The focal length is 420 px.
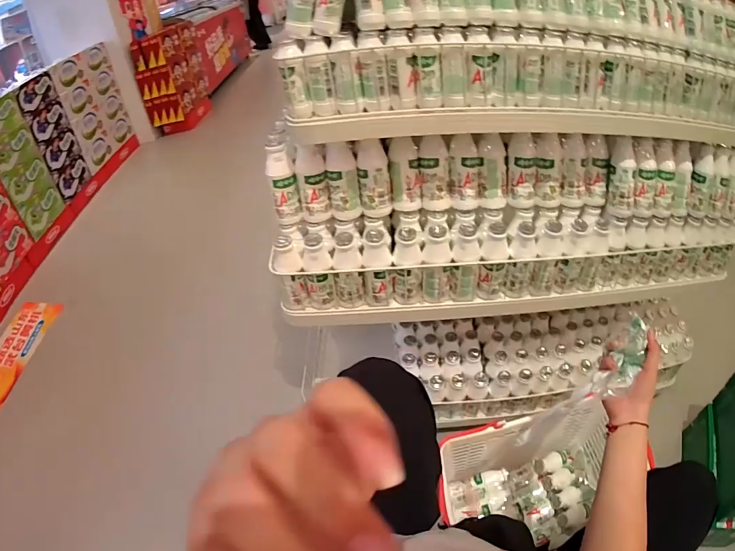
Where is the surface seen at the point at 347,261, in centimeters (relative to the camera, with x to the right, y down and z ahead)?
(-3.4, -2.3, 69.3)

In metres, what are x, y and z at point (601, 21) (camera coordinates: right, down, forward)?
(0.358, -0.355, 0.448)

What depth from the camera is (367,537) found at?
86 millimetres

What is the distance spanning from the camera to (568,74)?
19.18 inches

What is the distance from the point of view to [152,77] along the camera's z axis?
7.908 ft

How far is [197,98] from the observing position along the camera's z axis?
2.86 metres

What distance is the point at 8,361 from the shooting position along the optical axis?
126.2 centimetres

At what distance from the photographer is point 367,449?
104 millimetres

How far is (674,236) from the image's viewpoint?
66.2 centimetres

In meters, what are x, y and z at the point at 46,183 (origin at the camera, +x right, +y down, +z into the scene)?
(-1.751, -0.518, 1.750)

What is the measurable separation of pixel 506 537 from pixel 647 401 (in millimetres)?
258

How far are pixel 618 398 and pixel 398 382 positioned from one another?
0.32 meters

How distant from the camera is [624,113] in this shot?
1.770ft

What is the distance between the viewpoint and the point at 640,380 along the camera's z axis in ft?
1.44

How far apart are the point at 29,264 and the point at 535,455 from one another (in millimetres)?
2376
